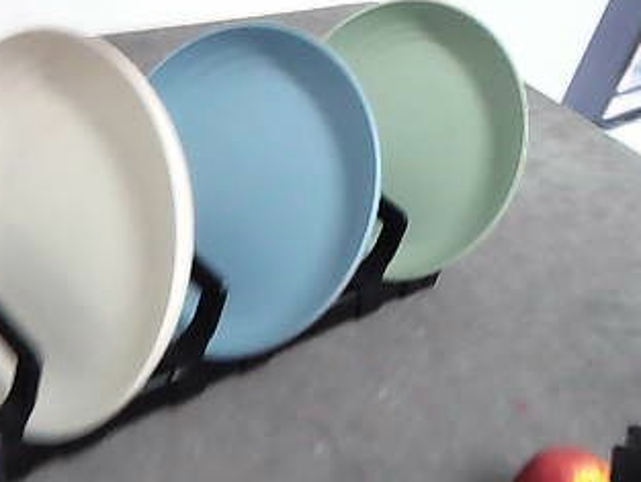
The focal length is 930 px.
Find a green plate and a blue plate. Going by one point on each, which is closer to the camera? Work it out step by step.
Green plate: at (445, 89), depth ≈ 66.4 cm
Blue plate: at (267, 107), depth ≈ 57.2 cm
Compare the depths: 57.2 < 66.4
Closer to the camera: blue plate
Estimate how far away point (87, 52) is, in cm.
46.0
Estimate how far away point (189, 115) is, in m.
0.60
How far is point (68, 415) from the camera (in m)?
0.46
